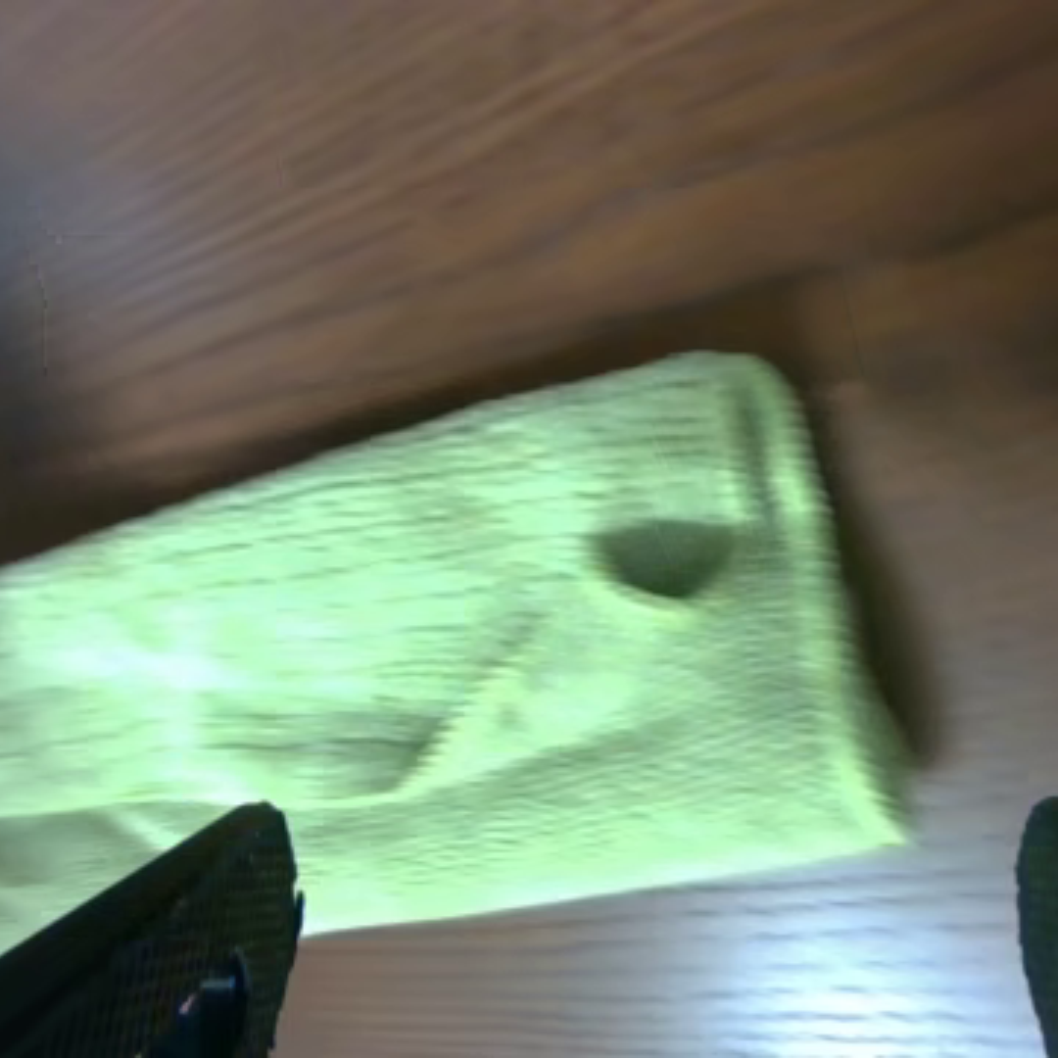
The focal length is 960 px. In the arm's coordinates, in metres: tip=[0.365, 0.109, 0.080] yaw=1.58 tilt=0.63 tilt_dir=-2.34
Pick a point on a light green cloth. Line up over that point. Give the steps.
Light green cloth: at (480, 642)
Going straight down, the gripper lands at: (854, 729)
Gap right in the picture: about -0.073 m
Gap up in the picture: about 0.012 m
Picture right, in the arm's axes = (cos(yaw), sin(yaw)) = (cos(1.58), sin(1.58)) = (-0.009, 1.000)
Picture up, in the arm's axes = (-sin(yaw), cos(yaw)) = (-1.000, -0.009)
Move = gap right * picture right + gap up * picture up = -0.073 * (-0.009, 1.000) + 0.012 * (-1.000, -0.009) = (-0.011, -0.073) m
Goal = tip + move = (0.365, 0.109) + (-0.011, -0.073) = (0.354, 0.036) m
Length of the move = sqrt((-0.011)^2 + (-0.073)^2) = 0.074 m
Lined up before the move (within 0.02 m)? 0.074 >= 0.02, so no
